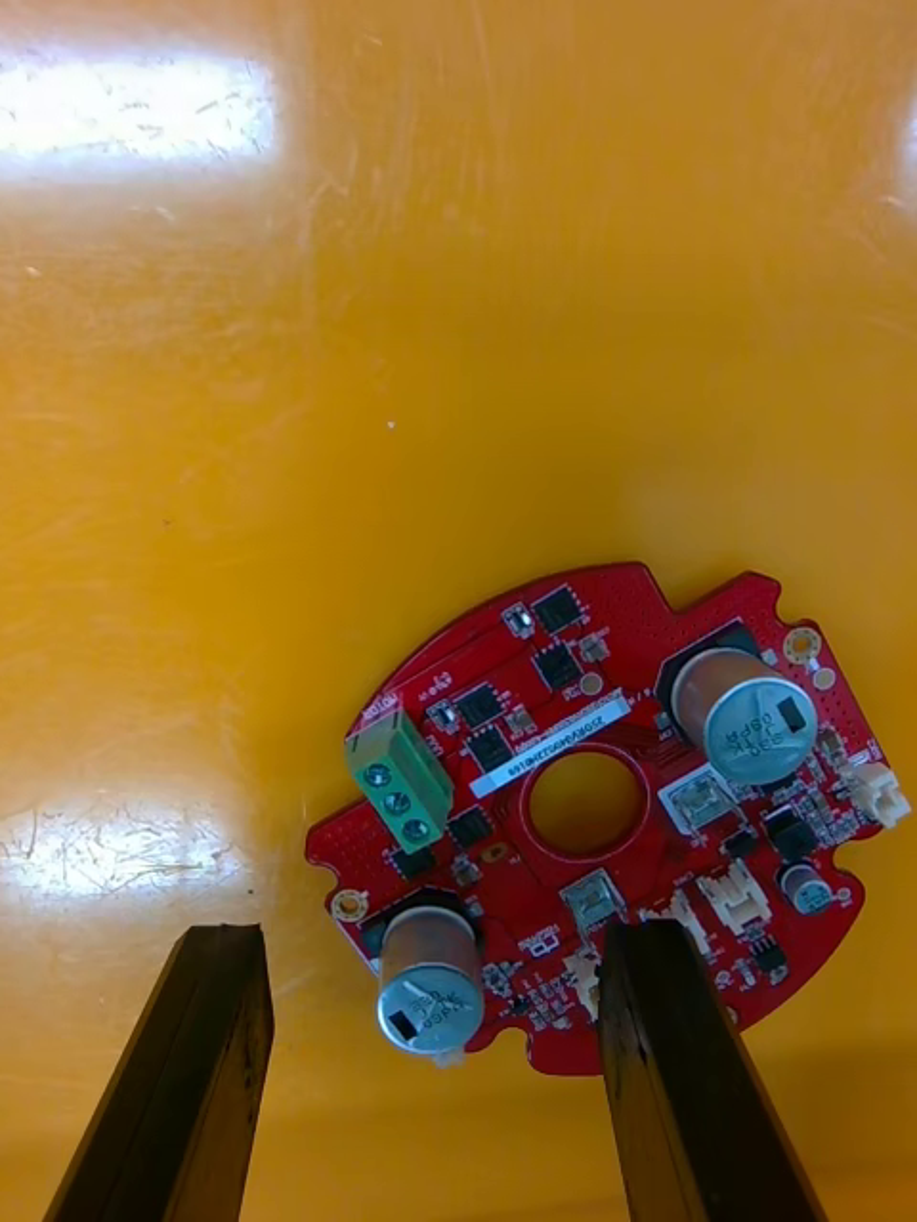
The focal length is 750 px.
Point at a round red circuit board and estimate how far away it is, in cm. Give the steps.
Location: (539, 927)
Endpoints: (355, 944), (851, 697)
Span in the image = sqrt((851 - 355)^2 + (944 - 697)^2) = 554 px
Physical span ≈ 9.0 cm
Depth = focal length * physical span / span in the image = 750 * 9.0 / 554 = 12.2 cm
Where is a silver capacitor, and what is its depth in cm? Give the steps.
Location: (430, 986)
Endpoints: (381, 980), (480, 980)
Span in the image = 480 - 381 = 99 px
Physical span ≈ 1.4 cm
Depth = focal length * physical span / span in the image = 750 * 1.4 / 99 = 10.6 cm
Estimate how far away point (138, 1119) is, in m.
0.074
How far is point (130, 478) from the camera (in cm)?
10.3
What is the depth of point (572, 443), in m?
0.108
